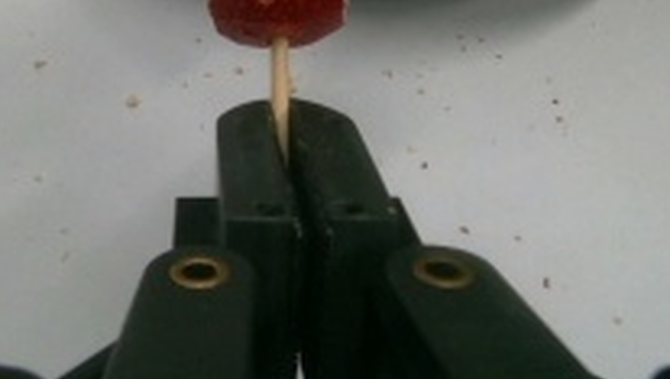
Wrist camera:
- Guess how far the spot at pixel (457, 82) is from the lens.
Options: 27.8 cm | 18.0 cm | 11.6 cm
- 18.0 cm
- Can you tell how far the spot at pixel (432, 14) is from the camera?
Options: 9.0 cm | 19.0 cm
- 19.0 cm
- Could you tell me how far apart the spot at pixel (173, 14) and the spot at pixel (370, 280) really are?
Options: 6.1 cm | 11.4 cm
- 11.4 cm
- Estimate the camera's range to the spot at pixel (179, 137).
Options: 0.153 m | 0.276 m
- 0.153 m
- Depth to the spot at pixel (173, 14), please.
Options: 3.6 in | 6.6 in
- 6.6 in
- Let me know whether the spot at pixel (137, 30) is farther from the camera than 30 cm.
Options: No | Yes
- No
